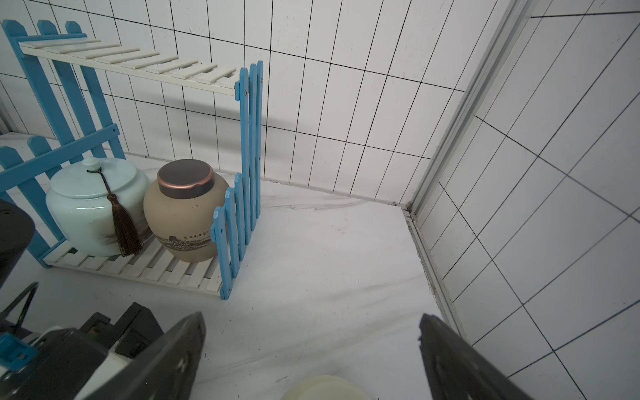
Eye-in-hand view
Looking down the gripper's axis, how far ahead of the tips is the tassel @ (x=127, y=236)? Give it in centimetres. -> I'd say 20.9 centimetres.
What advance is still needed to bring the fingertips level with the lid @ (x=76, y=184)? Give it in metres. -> The lid @ (x=76, y=184): 0.219 metres.
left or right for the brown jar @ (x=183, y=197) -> Left, no doubt.
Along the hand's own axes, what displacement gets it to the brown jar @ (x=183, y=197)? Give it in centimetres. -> Move the gripper 17.7 centimetres to the left, 4.5 centimetres down and 21.1 centimetres forward.
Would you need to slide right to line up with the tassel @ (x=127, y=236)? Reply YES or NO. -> NO
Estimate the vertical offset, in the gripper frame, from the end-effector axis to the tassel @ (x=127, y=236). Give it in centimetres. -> The up/down offset of the tassel @ (x=127, y=236) from the tool axis, in the gripper's own frame, is 10.5 centimetres down.
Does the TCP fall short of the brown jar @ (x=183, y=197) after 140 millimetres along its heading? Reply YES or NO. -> YES
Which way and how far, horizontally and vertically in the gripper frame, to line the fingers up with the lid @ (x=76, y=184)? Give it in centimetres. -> The in-plane displacement from the gripper axis to the lid @ (x=76, y=184) amounts to 32.5 centimetres to the left and 3.0 centimetres down.
